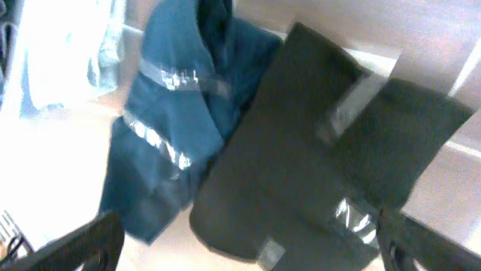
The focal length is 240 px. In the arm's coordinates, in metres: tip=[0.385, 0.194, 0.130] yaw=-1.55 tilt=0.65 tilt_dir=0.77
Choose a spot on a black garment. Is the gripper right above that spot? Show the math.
Black garment: pixel (282, 178)
Spot straight below the gripper: (293, 188)
Gap right in the image ≈ -0.008 m
Gap up in the image ≈ 0.007 m
Image right, in the arm's axes = (cos(yaw), sin(yaw)) = (cos(-1.55), sin(-1.55)) = (0.021, -1.000)
Image up, in the arm's axes = (-sin(yaw), cos(yaw)) = (1.000, 0.021)
Move = gap right · image right + gap up · image up = -0.008 · (0.021, -1.000) + 0.007 · (1.000, 0.021) = (0.007, 0.008) m
Goal = tip + move = (0.385, 0.194) + (0.007, 0.008) = (0.392, 0.202) m
Length of the move = √(0.007² + 0.008²) = 0.011 m
Lined up (within 0.02 m)? 0.011 < 0.02, so yes
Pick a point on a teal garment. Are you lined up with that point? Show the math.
Teal garment: pixel (199, 41)
Spot straight below the gripper: (293, 188)
Gap right in the image ≈ -0.061 m
Gap up in the image ≈ 0.104 m
Image right, in the arm's axes = (cos(yaw), sin(yaw)) = (cos(-1.55), sin(-1.55)) = (0.021, -1.000)
Image up, in the arm's axes = (-sin(yaw), cos(yaw)) = (1.000, 0.021)
Move = gap right · image right + gap up · image up = -0.061 · (0.021, -1.000) + 0.104 · (1.000, 0.021) = (0.103, 0.063) m
Goal = tip + move = (0.385, 0.194) + (0.103, 0.063) = (0.488, 0.257) m
Length of the move = √(0.103² + 0.063²) = 0.121 m
Lined up (within 0.02 m)? 0.121 ≥ 0.02, so no
